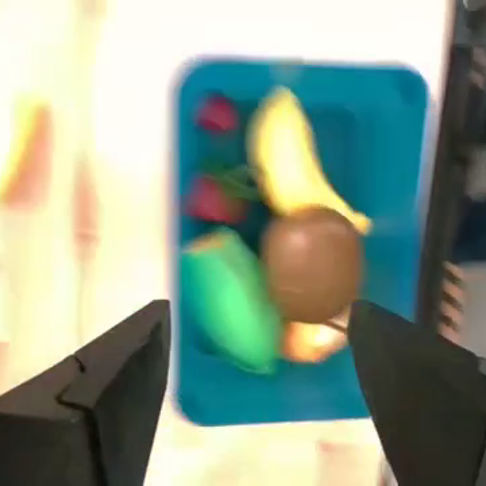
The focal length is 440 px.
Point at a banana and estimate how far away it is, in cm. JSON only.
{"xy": [296, 188], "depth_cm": 24.6}
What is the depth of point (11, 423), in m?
0.040
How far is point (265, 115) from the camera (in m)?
0.248
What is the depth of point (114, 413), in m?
0.067
